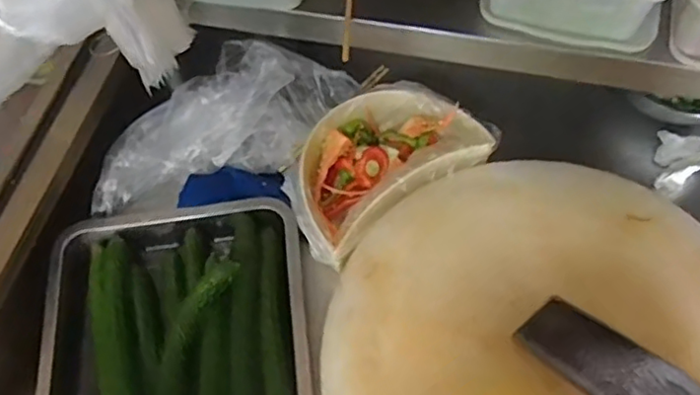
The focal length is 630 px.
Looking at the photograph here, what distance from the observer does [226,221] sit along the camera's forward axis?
0.80 meters

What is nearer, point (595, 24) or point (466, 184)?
point (595, 24)

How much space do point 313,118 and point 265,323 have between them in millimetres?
279

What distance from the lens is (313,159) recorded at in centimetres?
79.0

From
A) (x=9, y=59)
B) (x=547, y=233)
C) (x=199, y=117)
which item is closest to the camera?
(x=9, y=59)

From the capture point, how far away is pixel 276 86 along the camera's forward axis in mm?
758

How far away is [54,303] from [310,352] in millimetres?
311

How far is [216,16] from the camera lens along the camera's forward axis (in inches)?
28.59

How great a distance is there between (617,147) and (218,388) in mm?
627

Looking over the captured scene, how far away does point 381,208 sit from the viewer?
72.1cm

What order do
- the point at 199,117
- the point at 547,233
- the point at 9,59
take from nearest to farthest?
the point at 9,59 < the point at 547,233 < the point at 199,117

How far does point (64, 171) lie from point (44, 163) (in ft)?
0.08

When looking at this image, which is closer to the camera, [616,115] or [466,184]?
[466,184]

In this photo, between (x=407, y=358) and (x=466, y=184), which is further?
(x=466, y=184)

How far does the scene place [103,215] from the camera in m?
0.81

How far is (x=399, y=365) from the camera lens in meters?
0.67

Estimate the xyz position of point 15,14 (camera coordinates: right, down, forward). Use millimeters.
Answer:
(-280, -153, 529)

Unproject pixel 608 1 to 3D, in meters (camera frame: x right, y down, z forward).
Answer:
(0.246, -0.186, 0.601)

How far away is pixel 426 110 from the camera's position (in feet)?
2.59

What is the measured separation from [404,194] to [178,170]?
28.8cm

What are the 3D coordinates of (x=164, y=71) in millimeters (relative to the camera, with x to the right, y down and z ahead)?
(-196, -133, 669)

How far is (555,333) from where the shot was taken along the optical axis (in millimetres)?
648

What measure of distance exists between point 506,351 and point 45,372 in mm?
515
